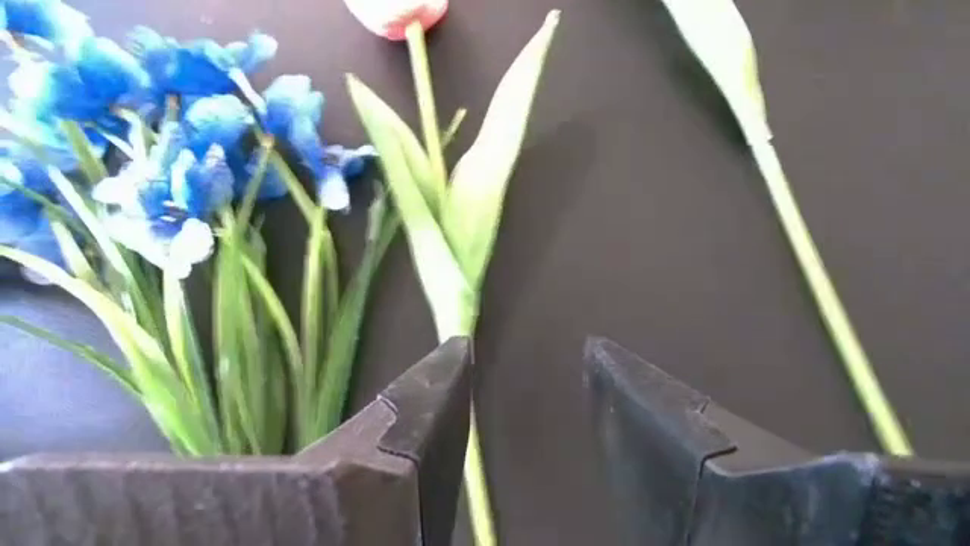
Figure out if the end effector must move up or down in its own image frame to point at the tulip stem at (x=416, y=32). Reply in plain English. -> In this camera frame, the fingers aim at the tulip stem at (x=416, y=32) once they move up.
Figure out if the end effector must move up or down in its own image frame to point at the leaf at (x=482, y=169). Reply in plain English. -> In this camera frame, the fingers aim at the leaf at (x=482, y=169) once they move up.
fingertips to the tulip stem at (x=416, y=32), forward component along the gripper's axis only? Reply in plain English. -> Projected onto the approach axis, the distance from the fingertips to the tulip stem at (x=416, y=32) comes to 8 cm.
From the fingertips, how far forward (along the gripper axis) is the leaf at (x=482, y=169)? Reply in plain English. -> Ignoring sideways offset, the leaf at (x=482, y=169) is ahead of the fingertips along the gripper's axis by 5 cm.
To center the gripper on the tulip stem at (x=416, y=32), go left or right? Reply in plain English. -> To line up with the tulip stem at (x=416, y=32), the gripper must shift left.
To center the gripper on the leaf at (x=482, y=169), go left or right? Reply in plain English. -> To grasp the leaf at (x=482, y=169), the jaws have to slide left.
